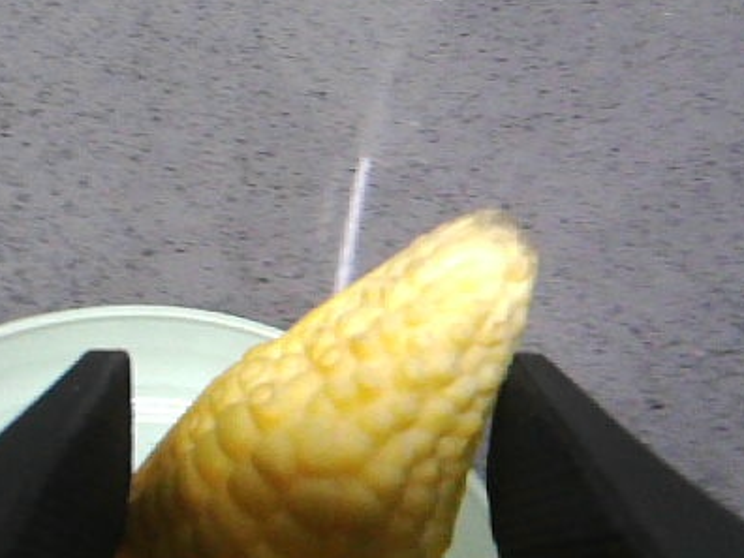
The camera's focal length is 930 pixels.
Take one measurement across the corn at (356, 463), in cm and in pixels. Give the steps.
True span: about 3.5 cm
Opposite edges: (192, 406), (460, 499)
Span in the image = sqrt((460 - 192)^2 + (499 - 406)^2) = 284 px
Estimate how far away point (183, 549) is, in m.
0.11
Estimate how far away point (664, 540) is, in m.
0.08
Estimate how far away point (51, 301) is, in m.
0.27
